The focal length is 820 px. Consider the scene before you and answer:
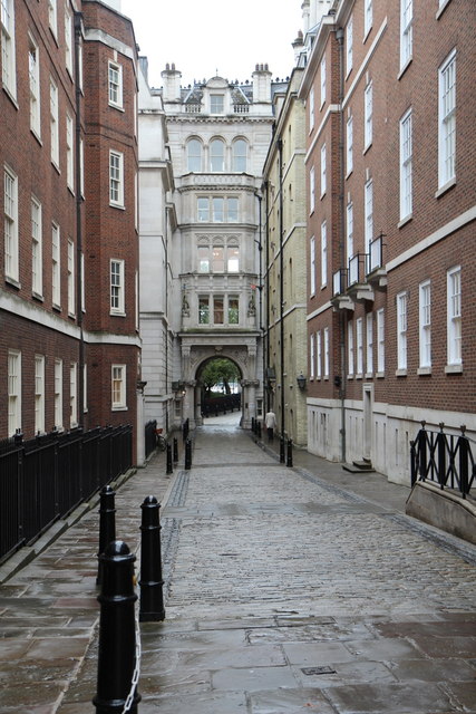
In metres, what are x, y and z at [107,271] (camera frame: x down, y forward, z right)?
(-2.78, 26.81, -4.25)

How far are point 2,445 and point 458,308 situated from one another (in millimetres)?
9488

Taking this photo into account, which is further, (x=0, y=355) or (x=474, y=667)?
(x=0, y=355)

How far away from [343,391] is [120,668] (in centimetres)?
2446

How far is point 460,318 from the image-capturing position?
15.0 m

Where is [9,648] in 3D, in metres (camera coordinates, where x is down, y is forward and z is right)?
(2.02, 5.71, -1.59)

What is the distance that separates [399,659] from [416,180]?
14096 mm

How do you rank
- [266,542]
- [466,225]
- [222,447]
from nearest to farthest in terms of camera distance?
[266,542] → [466,225] → [222,447]

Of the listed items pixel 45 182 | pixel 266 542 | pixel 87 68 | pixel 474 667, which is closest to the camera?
pixel 474 667

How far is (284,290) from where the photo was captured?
43.5 meters

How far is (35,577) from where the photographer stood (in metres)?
8.35

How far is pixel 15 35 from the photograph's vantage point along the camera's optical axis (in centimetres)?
1555

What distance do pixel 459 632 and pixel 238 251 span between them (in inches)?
2082

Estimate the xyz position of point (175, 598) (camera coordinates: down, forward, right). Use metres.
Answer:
(2.20, 7.50, -0.57)

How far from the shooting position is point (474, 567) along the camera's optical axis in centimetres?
887

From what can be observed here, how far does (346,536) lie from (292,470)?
14149mm

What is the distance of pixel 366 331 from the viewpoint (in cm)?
2436

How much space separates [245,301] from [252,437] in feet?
50.1

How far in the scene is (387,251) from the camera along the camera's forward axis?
20750 mm

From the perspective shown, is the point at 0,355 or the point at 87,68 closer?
the point at 0,355

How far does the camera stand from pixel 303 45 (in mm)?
52562

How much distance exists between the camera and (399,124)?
19.3 m

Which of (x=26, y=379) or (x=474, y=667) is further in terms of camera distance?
(x=26, y=379)
